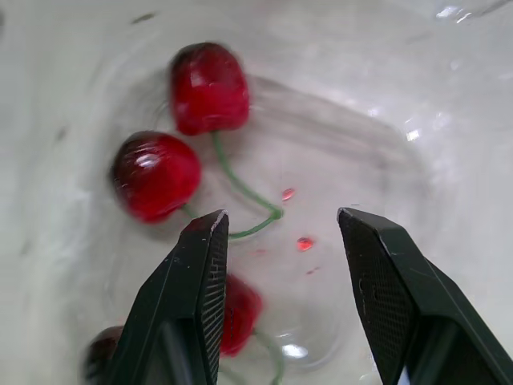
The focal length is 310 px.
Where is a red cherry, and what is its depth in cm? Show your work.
Position in the image: (155, 172)
Opposite edges: (123, 143), (184, 204)
Apparent size = sqrt((184 - 123)**2 + (204 - 143)**2) = 86 px
Physical size ~ 2.9 cm
Distance from the camera = focal length * physical size / apparent size = 310 * 2.9 / 86 = 10.5 cm
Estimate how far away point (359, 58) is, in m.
0.126
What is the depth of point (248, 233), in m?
0.127
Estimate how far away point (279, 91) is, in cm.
12.4
